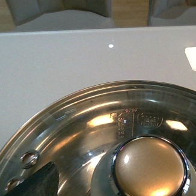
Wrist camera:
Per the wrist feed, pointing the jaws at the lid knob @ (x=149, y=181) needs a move down.
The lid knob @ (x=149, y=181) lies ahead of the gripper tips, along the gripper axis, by 1.2 cm.
